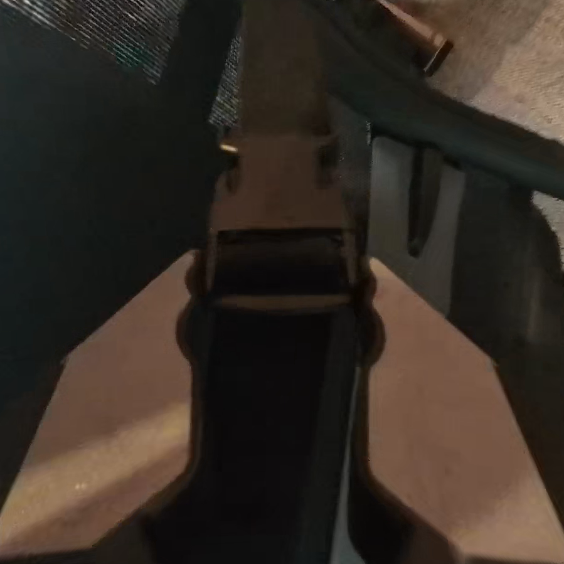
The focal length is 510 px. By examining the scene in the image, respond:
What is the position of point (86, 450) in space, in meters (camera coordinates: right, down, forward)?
(-0.029, 0.026, 0.075)

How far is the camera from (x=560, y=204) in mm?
852

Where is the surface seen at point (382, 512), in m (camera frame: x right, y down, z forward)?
(0.014, 0.032, 0.068)

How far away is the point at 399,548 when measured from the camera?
2.61 inches

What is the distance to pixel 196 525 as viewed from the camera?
74 mm

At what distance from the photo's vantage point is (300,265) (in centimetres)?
12.7

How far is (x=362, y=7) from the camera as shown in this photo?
1.076 meters

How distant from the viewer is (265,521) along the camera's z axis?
5.18 inches

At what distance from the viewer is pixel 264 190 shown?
0.133 m

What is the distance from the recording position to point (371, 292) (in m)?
0.116

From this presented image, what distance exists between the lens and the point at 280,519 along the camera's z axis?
13.3 centimetres

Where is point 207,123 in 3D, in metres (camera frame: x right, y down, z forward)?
(-0.032, -0.067, 0.222)
